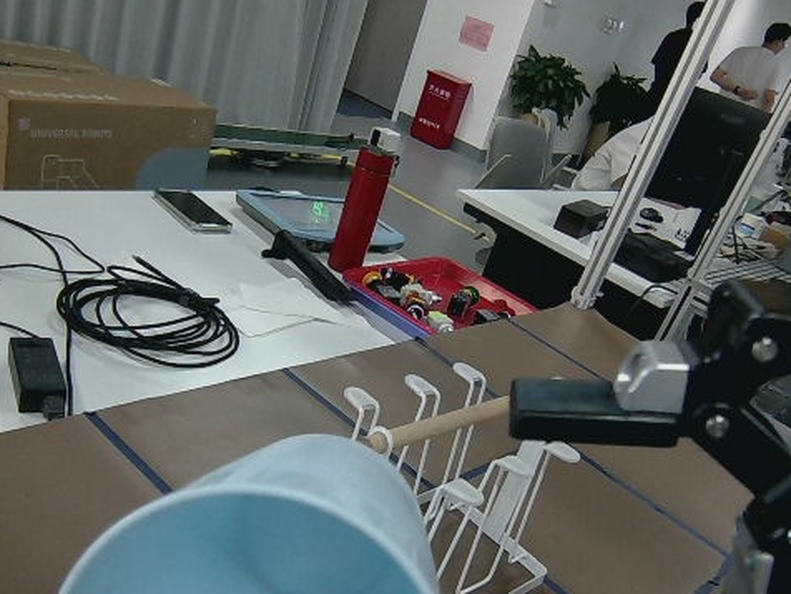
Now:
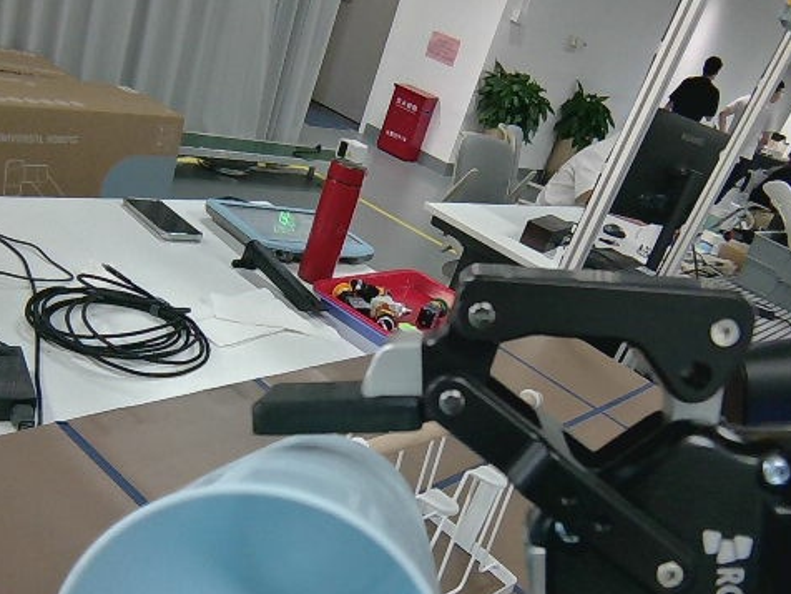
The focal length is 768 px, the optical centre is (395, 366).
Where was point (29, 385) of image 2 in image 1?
[59, 376]
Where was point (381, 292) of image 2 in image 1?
[411, 280]
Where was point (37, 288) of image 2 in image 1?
[68, 280]
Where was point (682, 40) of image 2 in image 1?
[720, 14]
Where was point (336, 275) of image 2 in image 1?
[366, 263]
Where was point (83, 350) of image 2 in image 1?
[114, 341]
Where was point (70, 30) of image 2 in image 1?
[104, 25]
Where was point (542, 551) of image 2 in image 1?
moved
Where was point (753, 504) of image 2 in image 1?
moved
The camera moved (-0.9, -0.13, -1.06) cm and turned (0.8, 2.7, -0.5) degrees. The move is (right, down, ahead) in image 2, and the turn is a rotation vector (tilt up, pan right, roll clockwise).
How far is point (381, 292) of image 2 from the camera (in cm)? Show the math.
Same point in image 1: (411, 280)
Lens distortion: small
With the camera's turn undone = (411, 280) rotated by (-0.8, -2.7, 0.5) degrees = (376, 291)
Shift in x = 376 - 381 = -5 px, too small to triangulate
Depth ≈ 137.1 cm
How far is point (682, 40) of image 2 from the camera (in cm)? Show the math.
Same point in image 1: (720, 14)
Lens distortion: small
With the camera's turn undone = (720, 14) rotated by (-0.8, -2.7, 0.5) degrees = (679, 36)
Shift in y = 36 - 40 = -4 px, too small to triangulate
Depth ≈ 115.0 cm
